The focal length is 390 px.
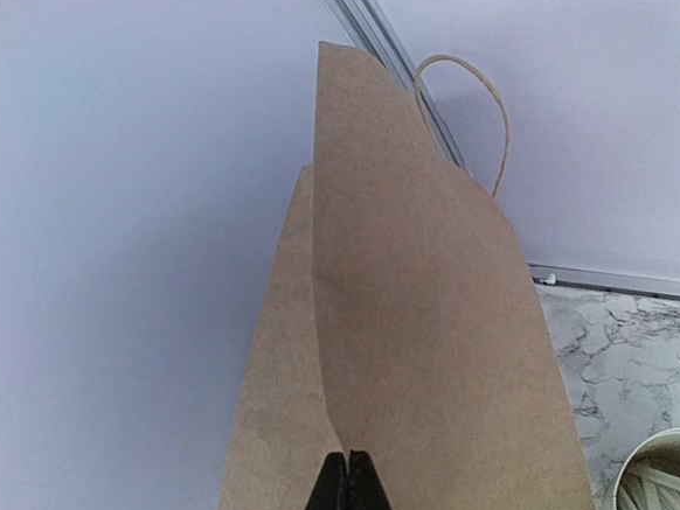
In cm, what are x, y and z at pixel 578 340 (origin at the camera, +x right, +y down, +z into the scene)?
(30.4, 10.7, 43.1)

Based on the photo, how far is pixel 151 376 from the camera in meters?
0.25

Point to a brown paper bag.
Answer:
(431, 361)

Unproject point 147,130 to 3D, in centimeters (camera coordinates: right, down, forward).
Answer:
(-12.8, -8.4, 23.4)

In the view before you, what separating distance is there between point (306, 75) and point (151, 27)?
143 mm

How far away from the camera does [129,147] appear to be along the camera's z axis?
0.23m

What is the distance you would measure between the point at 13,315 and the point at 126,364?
84 mm

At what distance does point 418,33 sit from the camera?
0.34 meters

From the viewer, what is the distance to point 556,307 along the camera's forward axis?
1.560 feet

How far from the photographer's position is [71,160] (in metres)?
0.20

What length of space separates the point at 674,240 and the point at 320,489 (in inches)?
19.38

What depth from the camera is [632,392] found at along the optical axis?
1.152ft

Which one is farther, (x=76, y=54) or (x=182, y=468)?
(x=182, y=468)

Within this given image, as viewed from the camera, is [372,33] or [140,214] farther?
[372,33]

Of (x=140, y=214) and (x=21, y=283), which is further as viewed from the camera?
(x=140, y=214)

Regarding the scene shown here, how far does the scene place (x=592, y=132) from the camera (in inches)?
12.61

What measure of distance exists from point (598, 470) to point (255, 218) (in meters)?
0.44

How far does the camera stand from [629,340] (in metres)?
0.39
